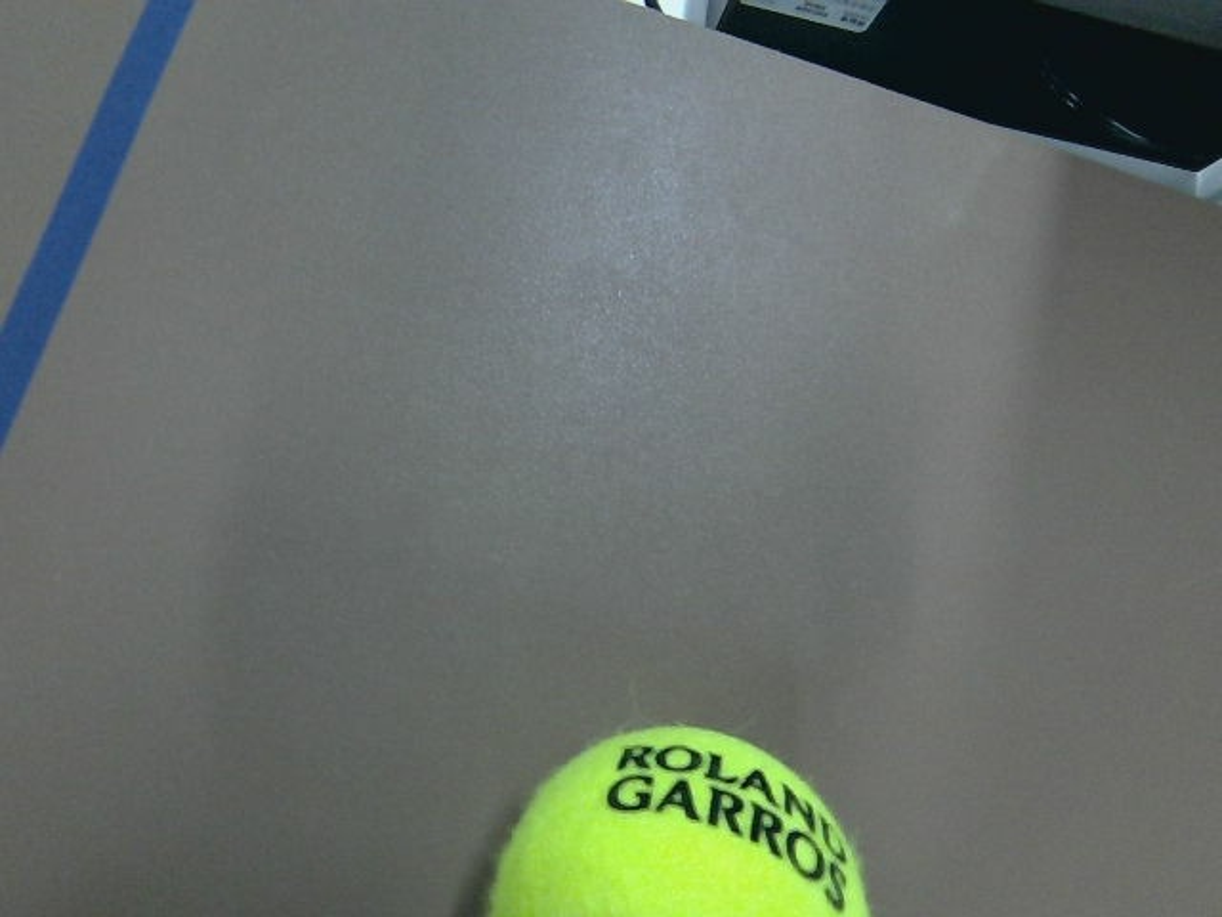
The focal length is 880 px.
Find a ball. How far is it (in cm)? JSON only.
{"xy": [669, 820], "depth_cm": 14.6}
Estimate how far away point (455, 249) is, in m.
0.216
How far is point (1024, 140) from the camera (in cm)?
25.1
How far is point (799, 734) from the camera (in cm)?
20.7
